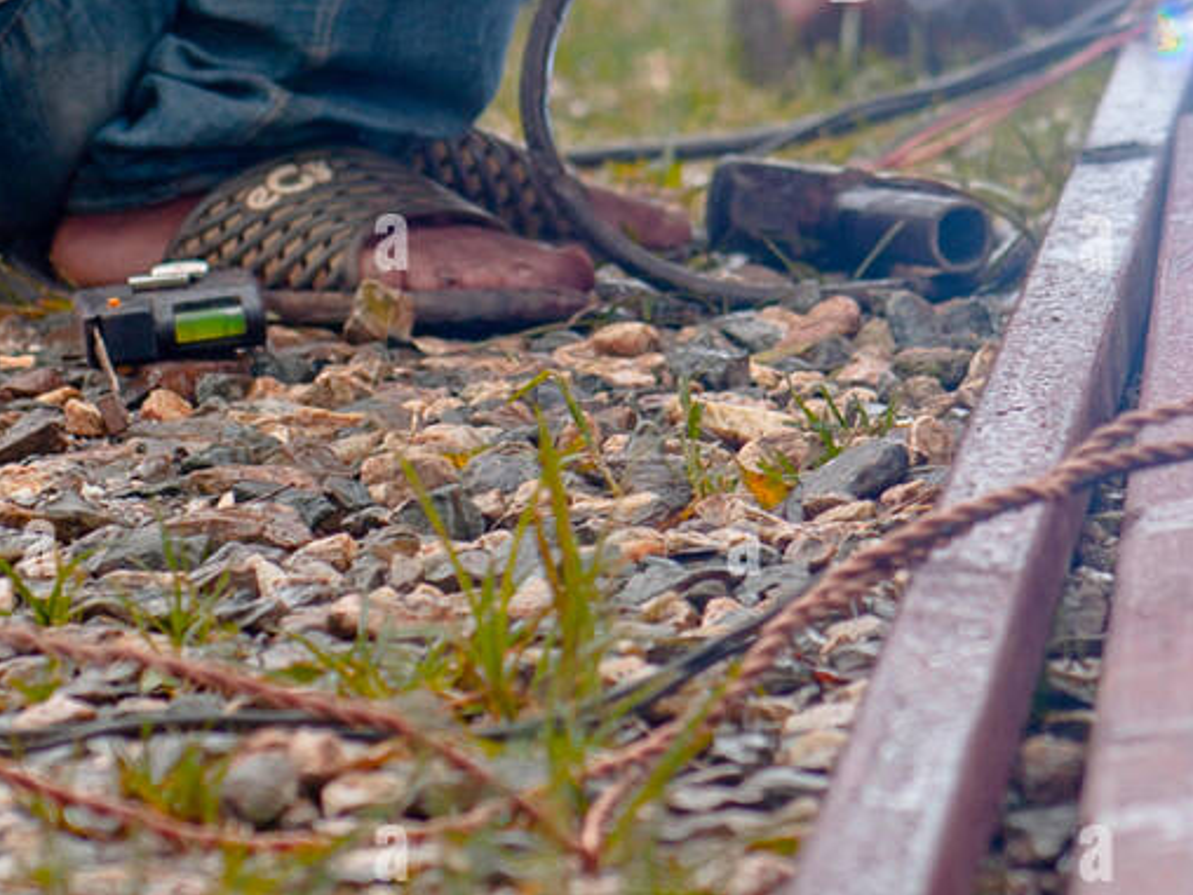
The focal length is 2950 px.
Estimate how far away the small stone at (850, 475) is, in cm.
198.4
